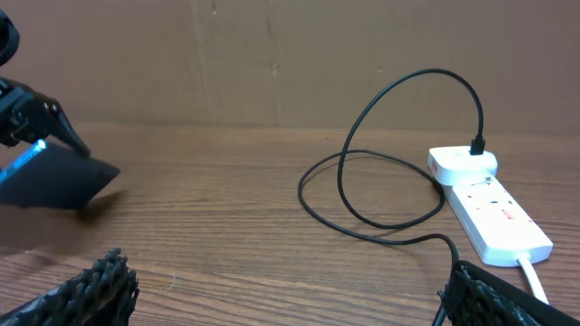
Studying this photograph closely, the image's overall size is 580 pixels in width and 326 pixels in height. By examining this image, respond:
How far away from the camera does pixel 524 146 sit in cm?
50.0

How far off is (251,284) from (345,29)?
0.43 metres

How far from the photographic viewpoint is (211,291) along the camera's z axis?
302mm

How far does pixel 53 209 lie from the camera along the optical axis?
1.433ft

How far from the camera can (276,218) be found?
1.273 ft

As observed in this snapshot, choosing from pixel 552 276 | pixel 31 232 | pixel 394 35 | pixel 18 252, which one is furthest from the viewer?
pixel 394 35

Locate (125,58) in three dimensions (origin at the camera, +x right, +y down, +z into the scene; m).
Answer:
(-0.336, -0.214, 0.649)

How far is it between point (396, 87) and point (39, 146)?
51.3cm

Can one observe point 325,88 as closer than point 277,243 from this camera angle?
No

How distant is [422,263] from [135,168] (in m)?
0.45

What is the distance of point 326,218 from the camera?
1.250 feet

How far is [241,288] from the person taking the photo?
0.30 metres

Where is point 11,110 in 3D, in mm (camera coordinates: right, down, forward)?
(-274, -52, 314)

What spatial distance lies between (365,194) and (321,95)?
24.6 cm

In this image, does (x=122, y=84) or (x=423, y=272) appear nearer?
(x=423, y=272)

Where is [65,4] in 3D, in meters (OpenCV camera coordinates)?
(-0.445, -0.314, 0.627)

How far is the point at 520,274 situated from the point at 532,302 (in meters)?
0.28

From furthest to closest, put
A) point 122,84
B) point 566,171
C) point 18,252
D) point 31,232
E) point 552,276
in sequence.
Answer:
point 122,84 > point 566,171 > point 31,232 > point 18,252 > point 552,276

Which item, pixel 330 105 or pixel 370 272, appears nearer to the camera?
pixel 370 272

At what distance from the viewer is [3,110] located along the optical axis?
0.31 m

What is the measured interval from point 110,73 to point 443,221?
2.265 feet

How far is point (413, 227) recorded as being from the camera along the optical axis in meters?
0.36

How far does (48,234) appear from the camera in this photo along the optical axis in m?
0.39
